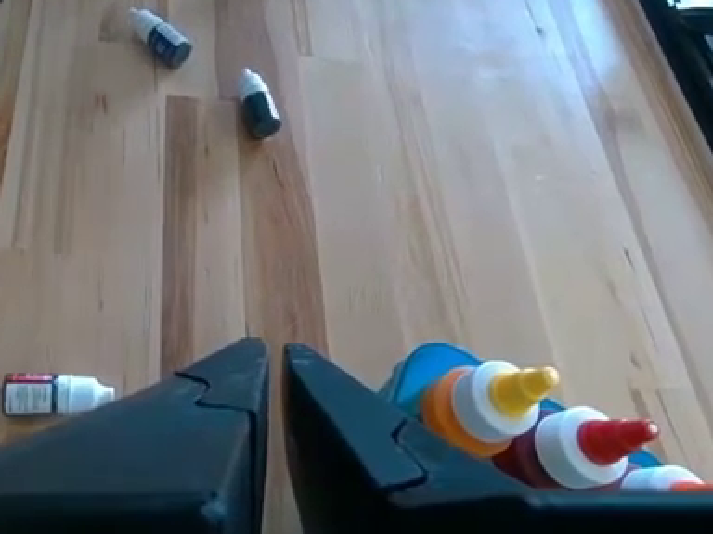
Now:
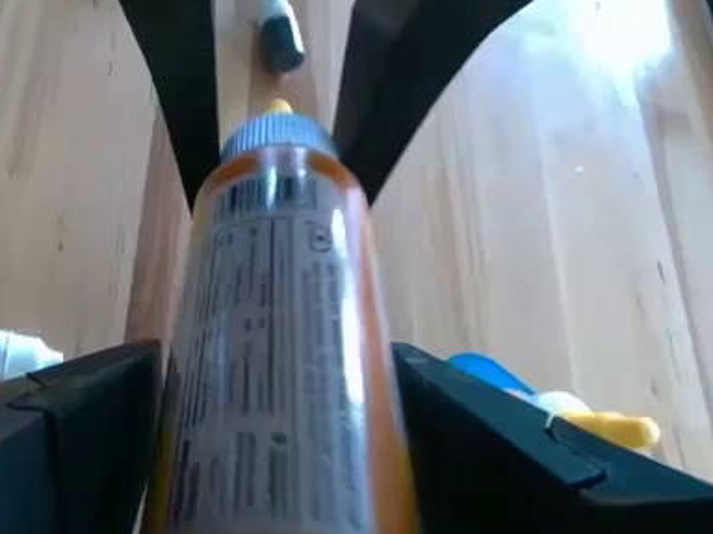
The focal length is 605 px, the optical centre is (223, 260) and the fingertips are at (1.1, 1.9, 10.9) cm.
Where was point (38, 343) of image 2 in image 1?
[92, 381]
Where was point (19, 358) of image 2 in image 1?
[80, 394]
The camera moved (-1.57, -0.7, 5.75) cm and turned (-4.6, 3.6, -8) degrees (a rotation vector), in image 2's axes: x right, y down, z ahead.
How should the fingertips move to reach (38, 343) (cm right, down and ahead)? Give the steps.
Match in image 1: (92, 381)
Lens distortion: small
Without the rotation = (92, 381) rotated by (4.6, -3.6, 8) degrees = (41, 311)
Disparity in y = 311 - 343 = -32 px
Pixels from centre = 311 - 260 = 51 px
Depth = (focal length · move down - pixels from centre · move ahead) / disparity = (605 · (-0.7) - 51 · 5.75) / (-32) = (-423.5 - 293.25) / (-32) = -716.75 / (-32) = 22.4 cm
Right of the camera = (x - centre x) · depth / focal length = (38 - 223) · 22.4 / 605 = -6.8 cm
Down from the camera = (y - centre y) · depth / focal length = (343 - 260) · 22.4 / 605 = 3.1 cm
Offset = (right, down, depth) - fingertips = (-6.8, 3.1, 22.4) - (1.1, 1.9, 10.9) = (-7.9, 1.2, 11.5) cm
If I closed now, would that point be between the fingertips? no
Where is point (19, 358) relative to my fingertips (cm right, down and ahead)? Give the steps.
Match in image 1: (80, 394)
Lens distortion: small
Without the rotation = (80, 394) rotated by (4.6, -3.6, 8) degrees = (27, 322)
Disparity in y = 322 - 358 = -36 px
Pixels from centre = 322 - 260 = 62 px
Depth = (focal length · move down - pixels from centre · move ahead) / disparity = (605 · (-0.7) - 62 · 5.75) / (-36) = (-423.5 - 356.5) / (-36) = -780 / (-36) = 21.7 cm
Right of the camera = (x - centre x) · depth / focal length = (19 - 223) · 21.7 / 605 = -7.3 cm
Down from the camera = (y - centre y) · depth / focal length = (358 - 260) · 21.7 / 605 = 3.5 cm
Offset = (right, down, depth) - fingertips = (-7.3, 3.5, 21.7) - (1.1, 1.9, 10.9) = (-8.4, 1.6, 10.8) cm
If I closed now, would that point be between the fingertips? no
